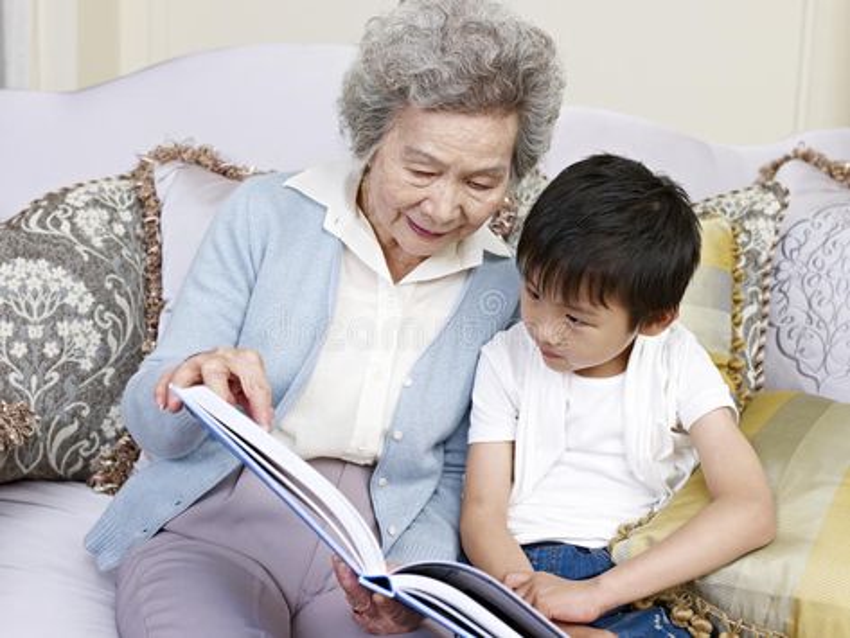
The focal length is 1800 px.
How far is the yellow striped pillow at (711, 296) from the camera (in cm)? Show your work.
Edges: (722, 219), (735, 398)
Real size ≈ 18.9 cm
Size in pixels = √((735 - 722)² + (398 - 219)²) = 179 px
Distance from the camera = focal length × real size / size in pixels = 1800 × 18.9 / 179 = 190.1 cm
